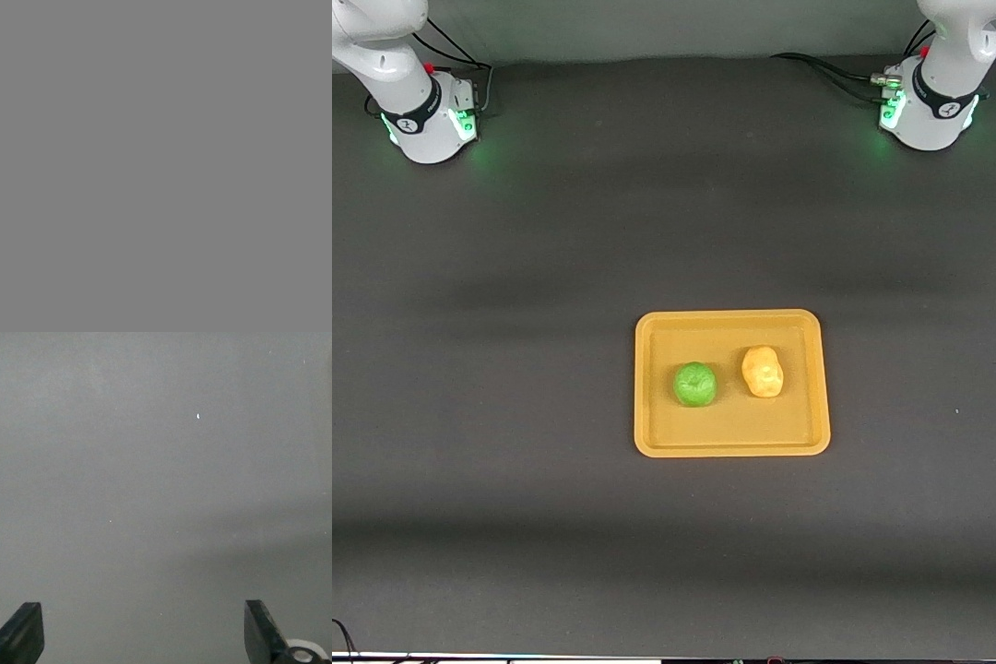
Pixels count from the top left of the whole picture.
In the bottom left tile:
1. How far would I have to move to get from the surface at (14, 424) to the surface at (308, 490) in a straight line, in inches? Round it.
19
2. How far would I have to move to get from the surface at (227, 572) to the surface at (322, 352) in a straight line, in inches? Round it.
15
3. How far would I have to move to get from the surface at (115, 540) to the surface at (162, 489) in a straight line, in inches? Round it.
5
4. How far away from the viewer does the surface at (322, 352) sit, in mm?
519
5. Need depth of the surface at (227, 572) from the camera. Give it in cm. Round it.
59
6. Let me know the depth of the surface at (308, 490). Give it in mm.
558
